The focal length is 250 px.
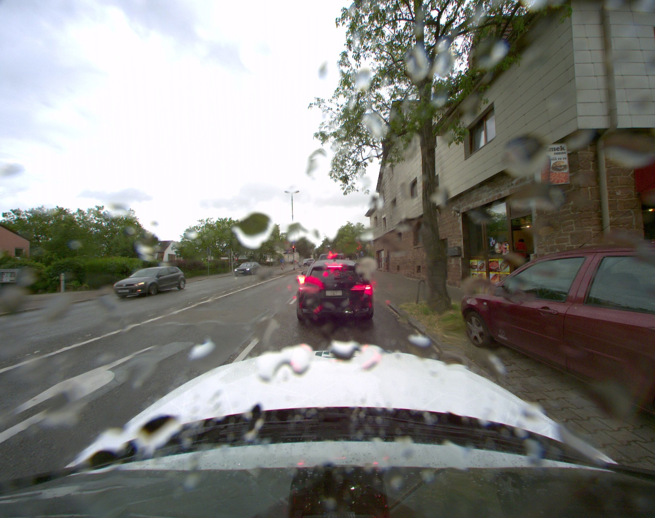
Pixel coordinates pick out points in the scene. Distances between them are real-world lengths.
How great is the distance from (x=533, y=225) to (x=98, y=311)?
13.4 metres

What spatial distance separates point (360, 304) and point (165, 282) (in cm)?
1263

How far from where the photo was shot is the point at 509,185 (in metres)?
7.21

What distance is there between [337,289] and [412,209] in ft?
35.3

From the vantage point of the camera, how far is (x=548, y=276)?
2565 millimetres

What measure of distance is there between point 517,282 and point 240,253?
195ft

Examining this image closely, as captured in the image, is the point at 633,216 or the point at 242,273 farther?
the point at 242,273

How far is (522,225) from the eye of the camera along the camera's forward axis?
317 inches

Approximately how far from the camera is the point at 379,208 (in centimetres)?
2281

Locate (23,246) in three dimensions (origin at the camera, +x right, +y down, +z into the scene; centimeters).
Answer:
(-4383, -159, 3477)

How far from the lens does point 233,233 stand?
5562 centimetres

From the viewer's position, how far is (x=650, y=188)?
16.5 ft

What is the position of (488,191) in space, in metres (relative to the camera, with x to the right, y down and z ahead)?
(5.20, -2.18, 8.17)

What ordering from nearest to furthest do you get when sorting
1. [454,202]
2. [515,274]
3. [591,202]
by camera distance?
[515,274] < [591,202] < [454,202]

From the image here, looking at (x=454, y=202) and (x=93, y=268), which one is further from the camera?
(x=93, y=268)

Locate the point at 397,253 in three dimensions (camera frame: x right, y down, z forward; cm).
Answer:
(495, -31, 1842)

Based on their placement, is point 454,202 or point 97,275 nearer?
point 454,202

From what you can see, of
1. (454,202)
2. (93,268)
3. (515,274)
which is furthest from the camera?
(93,268)

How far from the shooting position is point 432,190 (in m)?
5.97

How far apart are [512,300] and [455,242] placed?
26.1 ft

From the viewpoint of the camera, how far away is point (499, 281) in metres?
3.37

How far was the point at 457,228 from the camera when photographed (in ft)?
33.0

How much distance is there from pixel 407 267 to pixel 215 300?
1156 cm
